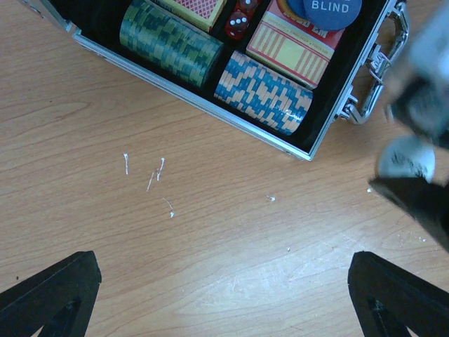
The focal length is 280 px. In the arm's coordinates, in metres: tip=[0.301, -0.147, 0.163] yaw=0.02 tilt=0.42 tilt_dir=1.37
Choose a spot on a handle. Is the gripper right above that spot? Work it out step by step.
Handle: at (377, 62)
Where the gripper would land: (207, 204)
Error right in the picture ≈ 0.143 m
Error up in the picture ≈ 0.120 m
Picture right, in the arm's axes = (cos(yaw), sin(yaw)) = (cos(0.02), sin(0.02)) = (1.000, 0.020)
Picture up, in the arm's axes = (-sin(yaw), cos(yaw)) = (-0.020, 1.000)
Move = error right × picture right + error up × picture up = 0.143 × (1.000, 0.020) + 0.120 × (-0.020, 1.000) = (0.141, 0.123) m
Goal = tip + move = (0.301, -0.147) + (0.141, 0.123) = (0.442, -0.024) m
Length of the move = √(0.141² + 0.123²) = 0.187 m
Lined up (within 0.02 m)? 0.187 ≥ 0.02, so no
